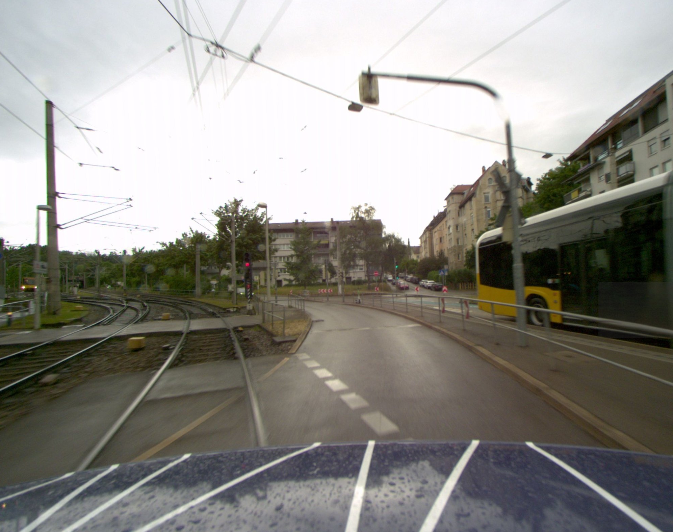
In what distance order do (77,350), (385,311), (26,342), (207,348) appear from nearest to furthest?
(207,348) < (77,350) < (26,342) < (385,311)

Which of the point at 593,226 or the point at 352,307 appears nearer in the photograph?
the point at 593,226

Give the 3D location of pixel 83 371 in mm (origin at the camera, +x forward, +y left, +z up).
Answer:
(7894, 5885, -2521)

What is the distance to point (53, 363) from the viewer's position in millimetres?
9144

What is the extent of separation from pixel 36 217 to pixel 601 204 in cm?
2000

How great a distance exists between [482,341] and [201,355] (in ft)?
24.9

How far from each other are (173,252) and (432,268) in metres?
53.2

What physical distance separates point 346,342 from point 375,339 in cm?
86

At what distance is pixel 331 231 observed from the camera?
241 ft

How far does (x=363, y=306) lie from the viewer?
2083 cm

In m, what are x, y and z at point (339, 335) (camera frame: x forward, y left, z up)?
(10.06, -0.15, -2.30)

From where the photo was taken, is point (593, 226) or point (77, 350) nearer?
point (593, 226)

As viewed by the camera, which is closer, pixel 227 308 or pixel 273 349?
pixel 273 349

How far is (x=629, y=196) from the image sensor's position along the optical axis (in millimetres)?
5482

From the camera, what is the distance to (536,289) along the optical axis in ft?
26.1

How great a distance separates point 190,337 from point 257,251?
1948cm

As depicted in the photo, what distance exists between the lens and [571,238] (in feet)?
22.5

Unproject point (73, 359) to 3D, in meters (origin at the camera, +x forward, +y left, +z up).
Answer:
(9.41, 7.27, -2.65)

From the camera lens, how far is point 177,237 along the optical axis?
56.5 metres

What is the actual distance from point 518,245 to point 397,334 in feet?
14.6

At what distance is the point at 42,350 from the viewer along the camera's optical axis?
410 inches

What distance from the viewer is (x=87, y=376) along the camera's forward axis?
24.1 feet

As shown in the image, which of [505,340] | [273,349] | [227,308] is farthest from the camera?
[227,308]
